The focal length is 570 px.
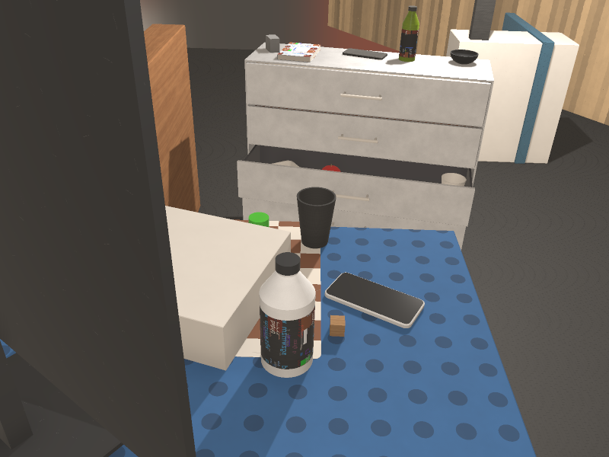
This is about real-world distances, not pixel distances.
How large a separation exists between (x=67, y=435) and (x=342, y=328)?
1.193 feet

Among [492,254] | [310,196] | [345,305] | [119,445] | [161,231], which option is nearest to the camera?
[161,231]

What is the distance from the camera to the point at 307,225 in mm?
953

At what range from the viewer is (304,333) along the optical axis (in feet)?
2.29

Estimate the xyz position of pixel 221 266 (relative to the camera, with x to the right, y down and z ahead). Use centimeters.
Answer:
(-11.8, 5.3, 80.4)

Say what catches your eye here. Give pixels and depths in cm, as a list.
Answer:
- phone (375,299): 85.3 cm
- cup (315,215): 93.7 cm
- bottle (287,319): 67.6 cm
- block (337,325): 78.4 cm

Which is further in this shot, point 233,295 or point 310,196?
point 310,196

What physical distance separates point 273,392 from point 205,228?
298mm

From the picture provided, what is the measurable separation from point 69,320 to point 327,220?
1.889 feet

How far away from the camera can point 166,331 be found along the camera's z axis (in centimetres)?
33.3

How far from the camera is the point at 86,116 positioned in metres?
0.29

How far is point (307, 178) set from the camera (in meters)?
2.02

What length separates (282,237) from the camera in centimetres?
87.1

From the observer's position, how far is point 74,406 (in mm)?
669

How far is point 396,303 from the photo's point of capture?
2.776 ft

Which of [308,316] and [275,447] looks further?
[308,316]

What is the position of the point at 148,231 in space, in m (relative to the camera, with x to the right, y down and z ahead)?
(-0.082, 0.001, 0.299)

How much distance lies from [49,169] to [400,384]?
1.720 ft
